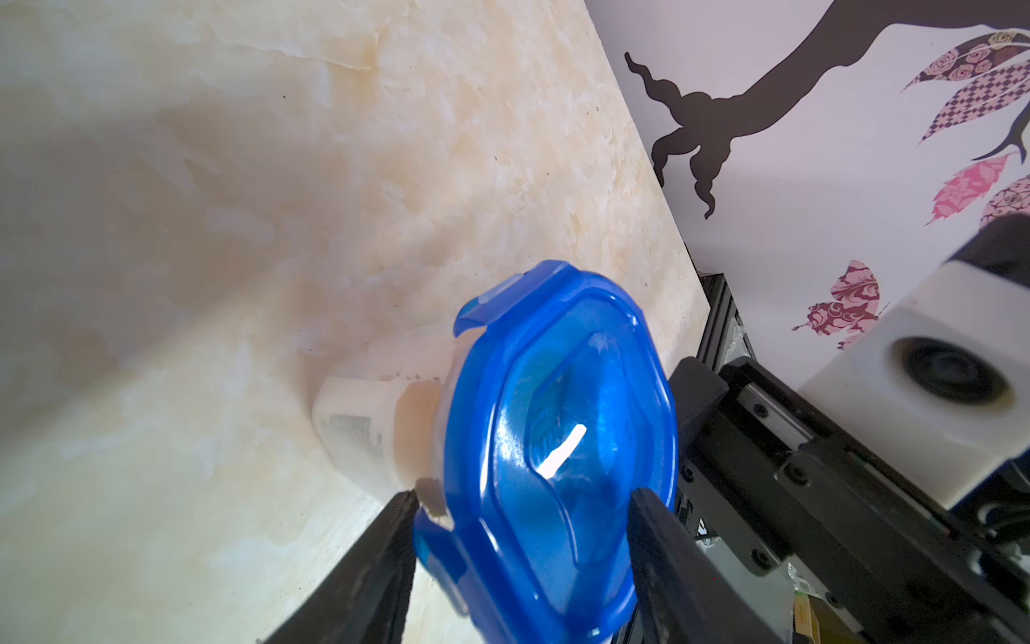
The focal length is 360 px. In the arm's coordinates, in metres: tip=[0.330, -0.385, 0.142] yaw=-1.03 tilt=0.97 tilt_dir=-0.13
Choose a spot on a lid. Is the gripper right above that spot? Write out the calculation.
Lid: at (557, 446)
Where the gripper would land: (353, 458)
Error right in the picture: about 0.011 m
Error up in the picture: about 0.016 m
Picture right, in the arm's axes = (cos(yaw), sin(yaw)) = (cos(-1.03), sin(-1.03)) = (0.515, -0.857)
Picture up, in the arm's axes = (-sin(yaw), cos(yaw)) = (0.857, 0.515)
Move = error right * picture right + error up * picture up = 0.011 * (0.515, -0.857) + 0.016 * (0.857, 0.515) = (0.019, -0.001) m
New position = tip + move = (0.330, -0.385) + (0.019, -0.001) = (0.349, -0.386) m
Distance to move = sqrt(0.019^2 + (-0.001)^2) = 0.019 m
Lined up (within 0.02 m)? 0.019 < 0.02, so yes
